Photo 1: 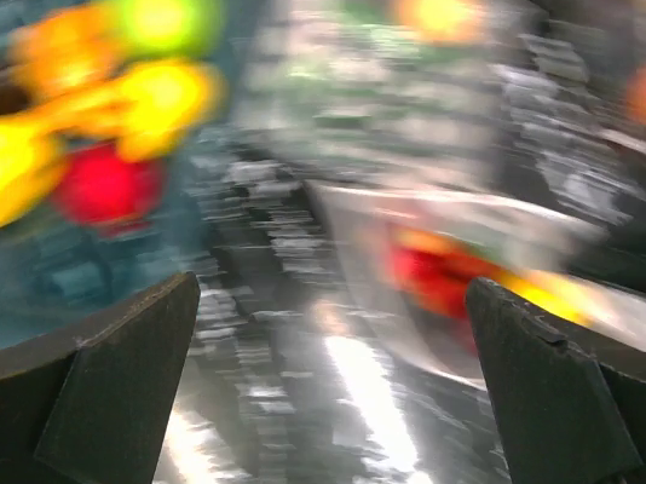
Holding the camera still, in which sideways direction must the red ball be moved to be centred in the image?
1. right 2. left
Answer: 1. right
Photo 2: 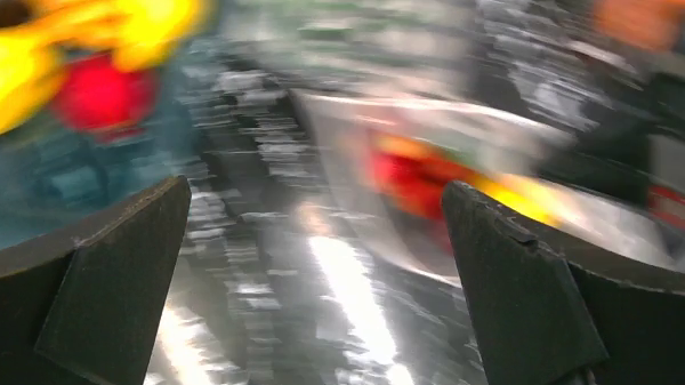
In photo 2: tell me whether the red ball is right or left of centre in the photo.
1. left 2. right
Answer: 1. left
